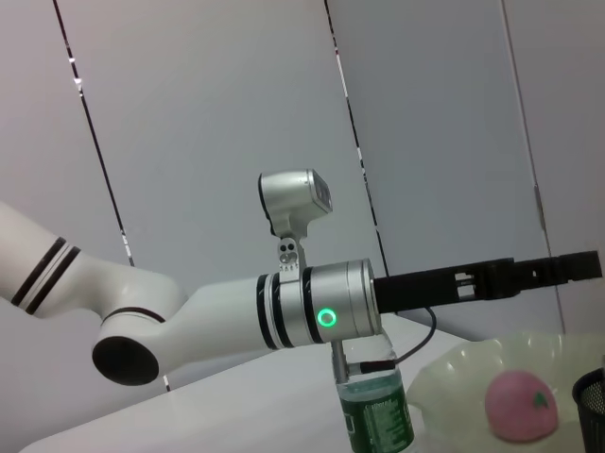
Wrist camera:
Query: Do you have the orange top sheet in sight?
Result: No.
Query: Where in the image do you see a pink peach, and how far from the camera (in inches)? If something is missing from the image, reply 'NOT_FOUND'.
Result: (519, 405), 20.3 in
Query: Can the camera see the pale fruit plate right now?
Result: Yes.
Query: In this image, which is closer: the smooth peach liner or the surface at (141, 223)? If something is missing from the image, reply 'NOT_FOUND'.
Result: NOT_FOUND
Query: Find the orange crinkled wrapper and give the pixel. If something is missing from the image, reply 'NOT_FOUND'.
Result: NOT_FOUND
